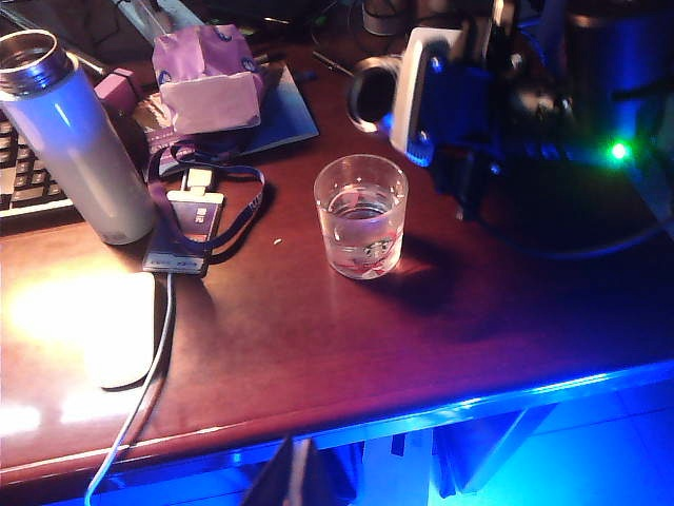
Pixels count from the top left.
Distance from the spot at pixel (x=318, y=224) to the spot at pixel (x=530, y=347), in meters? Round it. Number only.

0.23

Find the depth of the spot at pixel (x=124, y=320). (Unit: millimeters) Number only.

428

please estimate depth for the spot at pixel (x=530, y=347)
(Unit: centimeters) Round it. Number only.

40

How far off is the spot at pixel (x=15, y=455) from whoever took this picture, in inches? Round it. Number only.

15

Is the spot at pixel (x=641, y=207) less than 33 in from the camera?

Yes

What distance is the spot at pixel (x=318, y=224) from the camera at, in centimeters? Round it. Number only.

49

